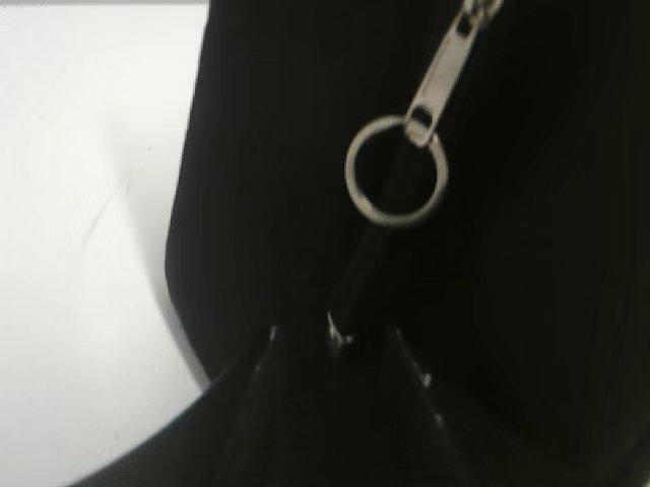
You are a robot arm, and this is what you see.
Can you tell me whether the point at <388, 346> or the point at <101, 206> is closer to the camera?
the point at <388, 346>
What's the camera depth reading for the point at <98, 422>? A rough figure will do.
about 16 cm
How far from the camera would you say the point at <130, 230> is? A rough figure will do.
about 23 cm
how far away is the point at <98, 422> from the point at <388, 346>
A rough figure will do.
about 11 cm
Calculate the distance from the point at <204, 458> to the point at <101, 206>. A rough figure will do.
about 20 cm
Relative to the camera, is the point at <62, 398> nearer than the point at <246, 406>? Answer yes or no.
no
